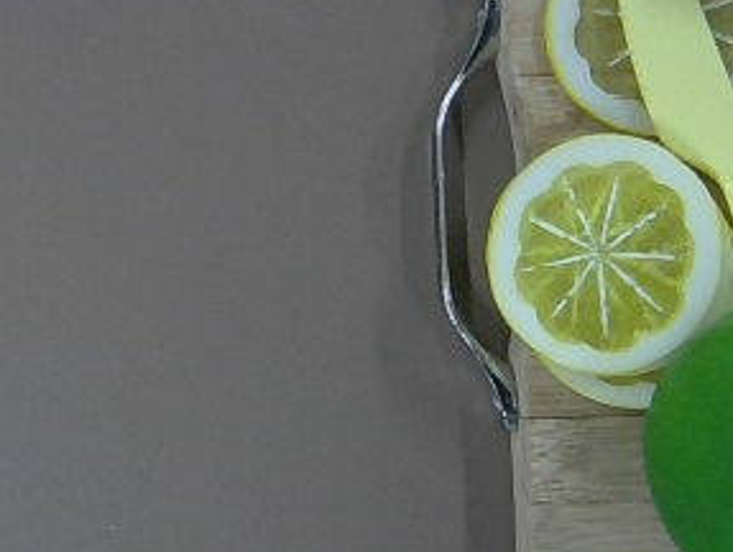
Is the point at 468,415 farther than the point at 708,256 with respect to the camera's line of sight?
Yes

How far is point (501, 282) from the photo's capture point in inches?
11.94

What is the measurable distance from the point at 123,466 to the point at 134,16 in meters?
0.123

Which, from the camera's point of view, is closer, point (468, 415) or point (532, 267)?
point (532, 267)

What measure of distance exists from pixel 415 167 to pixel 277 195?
3.8 cm

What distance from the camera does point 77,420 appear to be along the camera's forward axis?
1.054 ft

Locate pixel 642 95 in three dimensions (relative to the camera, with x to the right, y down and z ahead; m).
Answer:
(0.071, -0.047, 0.317)

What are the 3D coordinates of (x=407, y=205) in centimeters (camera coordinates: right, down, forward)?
(1.1, -1.9, 32.7)

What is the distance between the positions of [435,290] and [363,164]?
3.9 cm

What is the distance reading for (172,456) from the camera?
1.064 ft

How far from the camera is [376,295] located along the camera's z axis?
1.074 feet

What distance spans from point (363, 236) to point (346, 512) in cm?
7.5

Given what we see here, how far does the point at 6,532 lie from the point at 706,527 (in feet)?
0.584

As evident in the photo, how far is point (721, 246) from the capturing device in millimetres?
310

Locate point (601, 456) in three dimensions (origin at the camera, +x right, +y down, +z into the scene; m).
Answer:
(0.060, 0.046, 0.324)

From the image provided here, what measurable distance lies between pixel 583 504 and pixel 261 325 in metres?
0.095

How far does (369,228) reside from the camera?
0.326 meters

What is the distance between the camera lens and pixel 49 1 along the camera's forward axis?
31.4cm

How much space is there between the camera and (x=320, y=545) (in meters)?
0.330

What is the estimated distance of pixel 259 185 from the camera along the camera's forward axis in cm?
32.3
